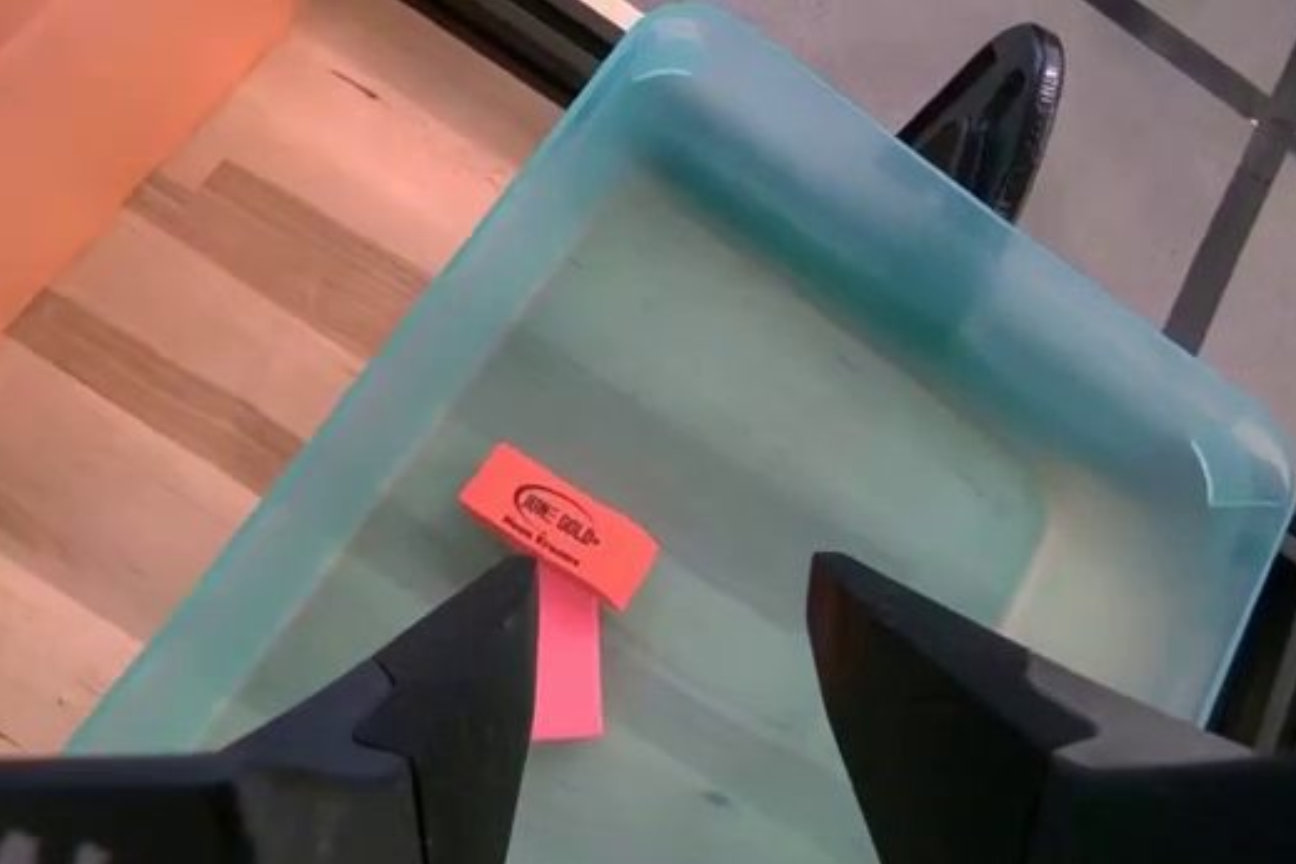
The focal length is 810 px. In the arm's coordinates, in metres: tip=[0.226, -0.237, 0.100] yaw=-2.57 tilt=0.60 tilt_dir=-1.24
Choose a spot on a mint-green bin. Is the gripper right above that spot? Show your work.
Mint-green bin: at (737, 318)
Spot straight below the gripper: (584, 606)
Error right in the image ≈ 0.045 m
Error up in the image ≈ 0.083 m
Image right, in the arm's axes = (cos(yaw), sin(yaw)) = (cos(-2.57), sin(-2.57)) = (-0.841, -0.541)
Image up, in the arm's axes = (-sin(yaw), cos(yaw)) = (0.541, -0.841)
Move = error right * image right + error up * image up = 0.045 * (-0.841, -0.541) + 0.083 * (0.541, -0.841) = (0.007, -0.094) m
Goal = tip + move = (0.226, -0.237) + (0.007, -0.094) = (0.233, -0.331) m
Length of the move = sqrt(0.007^2 + (-0.094)^2) = 0.094 m
Lined up (within 0.02 m)? 0.094 >= 0.02, so no
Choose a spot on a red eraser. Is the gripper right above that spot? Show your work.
Red eraser: at (538, 510)
Spot straight below the gripper: (584, 606)
Error right in the image ≈ -0.013 m
Error up in the image ≈ 0.024 m
Image right, in the arm's axes = (cos(yaw), sin(yaw)) = (cos(-2.57), sin(-2.57)) = (-0.841, -0.541)
Image up, in the arm's axes = (-sin(yaw), cos(yaw)) = (0.541, -0.841)
Move = error right * image right + error up * image up = -0.013 * (-0.841, -0.541) + 0.024 * (0.541, -0.841) = (0.024, -0.013) m
Goal = tip + move = (0.226, -0.237) + (0.024, -0.013) = (0.250, -0.250) m
Length of the move = sqrt(0.024^2 + (-0.013)^2) = 0.027 m
Lined up (within 0.02 m)? 0.027 >= 0.02, so no
